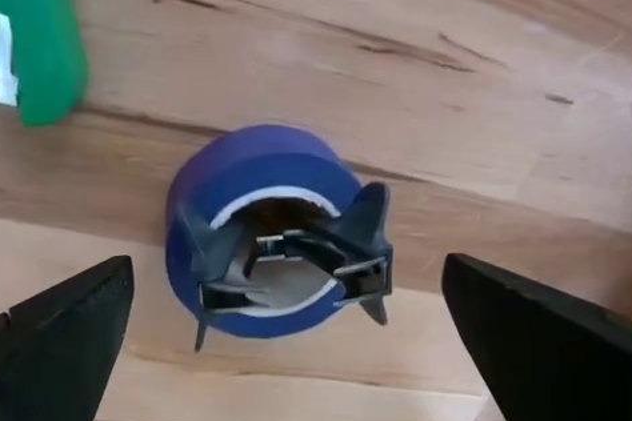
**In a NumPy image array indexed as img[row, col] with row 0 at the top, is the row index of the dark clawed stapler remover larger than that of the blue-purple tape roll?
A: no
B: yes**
B

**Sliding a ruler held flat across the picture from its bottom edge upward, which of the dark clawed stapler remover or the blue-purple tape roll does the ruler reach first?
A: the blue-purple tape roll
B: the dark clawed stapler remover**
B

